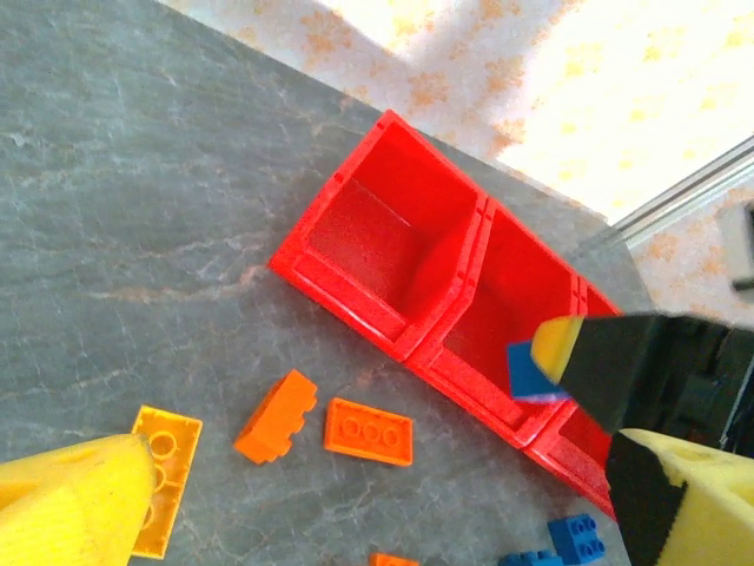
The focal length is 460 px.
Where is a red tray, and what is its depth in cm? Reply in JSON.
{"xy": [381, 247], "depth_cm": 42.5}
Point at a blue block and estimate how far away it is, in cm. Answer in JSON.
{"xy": [577, 543], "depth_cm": 35.5}
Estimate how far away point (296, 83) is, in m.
0.485
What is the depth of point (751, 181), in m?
0.693
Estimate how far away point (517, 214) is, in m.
0.617
